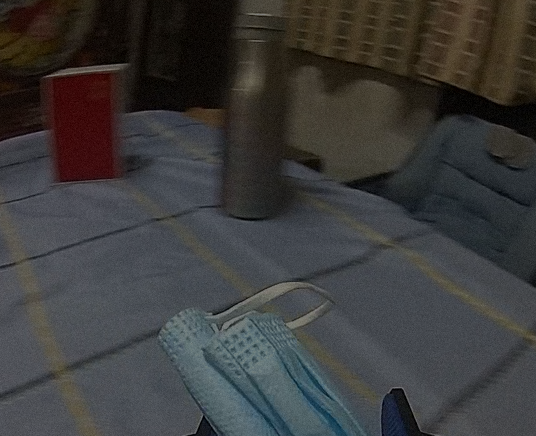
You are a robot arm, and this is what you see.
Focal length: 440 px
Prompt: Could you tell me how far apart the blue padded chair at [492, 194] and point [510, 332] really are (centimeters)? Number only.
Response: 76.8

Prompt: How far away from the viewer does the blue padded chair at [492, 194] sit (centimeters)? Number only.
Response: 97.0

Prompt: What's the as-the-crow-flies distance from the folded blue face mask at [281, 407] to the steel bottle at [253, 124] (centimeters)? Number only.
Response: 36.6

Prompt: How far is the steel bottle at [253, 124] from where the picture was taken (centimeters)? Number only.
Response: 42.5

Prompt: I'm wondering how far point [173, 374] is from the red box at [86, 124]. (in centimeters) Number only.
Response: 37.4

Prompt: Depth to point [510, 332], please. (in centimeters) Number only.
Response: 30.5

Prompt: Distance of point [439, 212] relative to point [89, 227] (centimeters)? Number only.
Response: 91.8

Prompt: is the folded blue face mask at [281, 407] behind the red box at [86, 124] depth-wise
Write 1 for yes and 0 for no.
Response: 0

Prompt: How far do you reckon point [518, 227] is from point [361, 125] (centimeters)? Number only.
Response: 65.4

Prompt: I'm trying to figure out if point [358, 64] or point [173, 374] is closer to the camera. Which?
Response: point [173, 374]

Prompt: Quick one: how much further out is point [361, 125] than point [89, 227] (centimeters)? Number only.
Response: 97.8

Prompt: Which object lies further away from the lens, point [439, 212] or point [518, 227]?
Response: point [439, 212]

